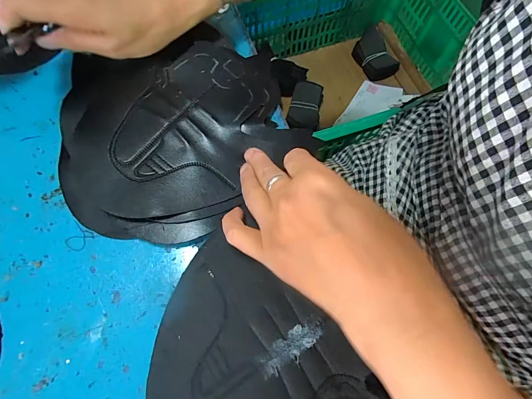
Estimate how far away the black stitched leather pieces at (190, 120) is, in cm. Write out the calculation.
Edges: (59, 123), (318, 123)
True span ≈ 22.5 cm
Apparent span = 318 − 59 = 259 px
Focal length ≈ 300 px
Distance = focal length × true span ÷ apparent span = 300 × 22.5 ÷ 259 = 26.1 cm
